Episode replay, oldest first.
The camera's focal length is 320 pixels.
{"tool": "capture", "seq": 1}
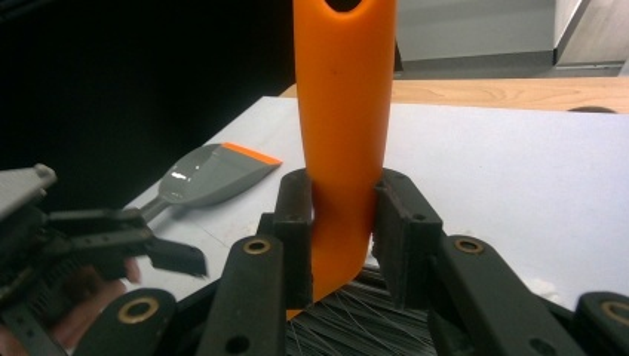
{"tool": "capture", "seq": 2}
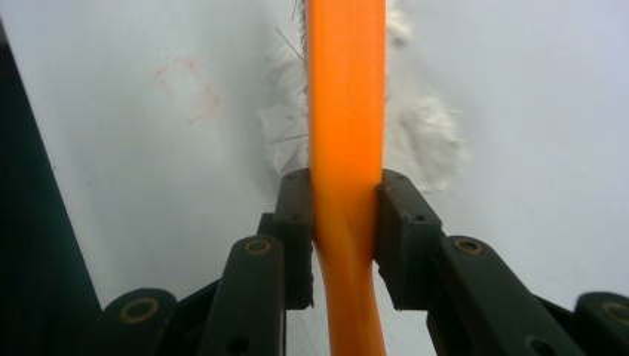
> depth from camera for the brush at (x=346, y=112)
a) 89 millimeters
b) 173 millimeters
a
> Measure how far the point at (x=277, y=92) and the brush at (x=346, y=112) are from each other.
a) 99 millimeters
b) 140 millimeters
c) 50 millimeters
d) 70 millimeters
b
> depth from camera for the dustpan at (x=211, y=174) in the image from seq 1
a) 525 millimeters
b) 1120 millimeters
a
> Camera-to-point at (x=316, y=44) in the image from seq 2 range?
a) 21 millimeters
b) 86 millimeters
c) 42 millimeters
b
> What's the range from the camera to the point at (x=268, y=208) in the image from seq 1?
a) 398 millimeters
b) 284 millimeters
a
